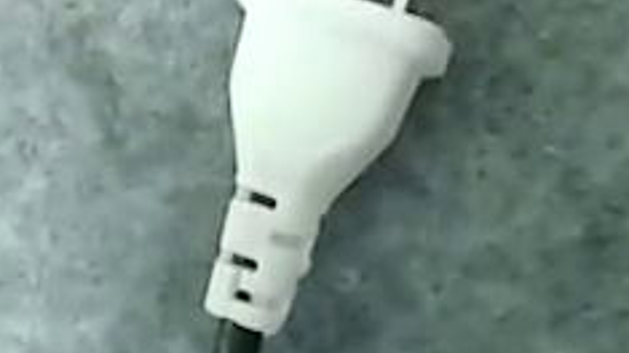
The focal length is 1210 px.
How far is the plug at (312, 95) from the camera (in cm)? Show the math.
Actual size ≈ 2.0 cm
Edge pixels: (227, 88), (409, 104)
Apparent size = √((409 − 227)² + (104 − 88)²) = 183 px
Distance = focal length × actual size ÷ apparent size = 1210 × 2.0 ÷ 183 = 13.2 cm
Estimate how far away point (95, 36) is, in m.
0.149
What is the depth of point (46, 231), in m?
0.152
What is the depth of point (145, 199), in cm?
14.9
